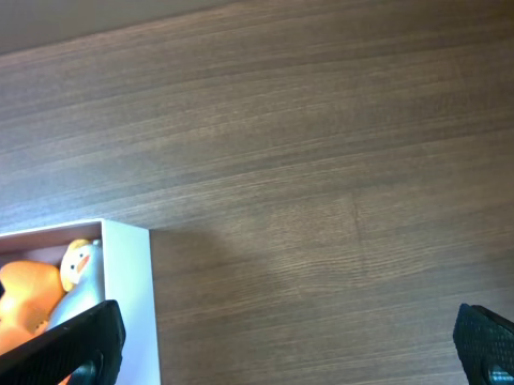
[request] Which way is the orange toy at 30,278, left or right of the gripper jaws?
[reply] Left
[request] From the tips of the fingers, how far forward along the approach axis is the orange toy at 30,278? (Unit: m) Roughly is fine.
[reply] 0.20 meters
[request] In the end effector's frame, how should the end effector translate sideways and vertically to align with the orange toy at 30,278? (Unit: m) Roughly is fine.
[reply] Left 0.26 meters and down 0.15 meters
